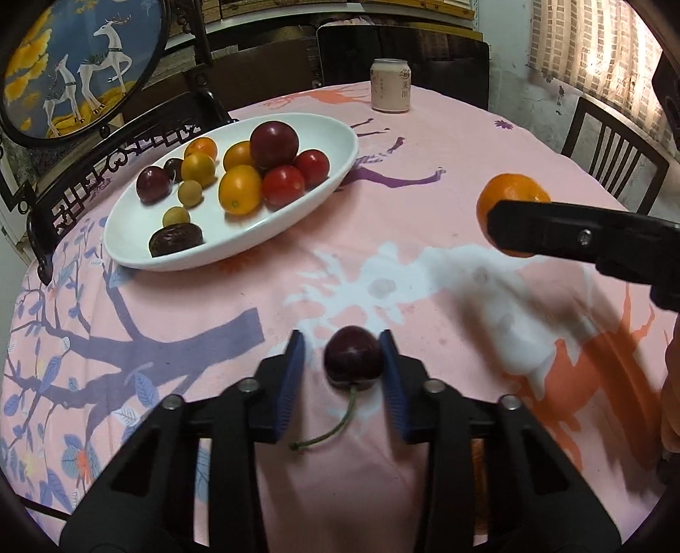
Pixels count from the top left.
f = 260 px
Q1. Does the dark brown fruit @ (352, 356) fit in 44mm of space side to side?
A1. yes

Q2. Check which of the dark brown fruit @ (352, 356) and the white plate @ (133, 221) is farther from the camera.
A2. The white plate is deeper.

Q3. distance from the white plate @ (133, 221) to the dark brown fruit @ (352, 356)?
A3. About 0.247m.

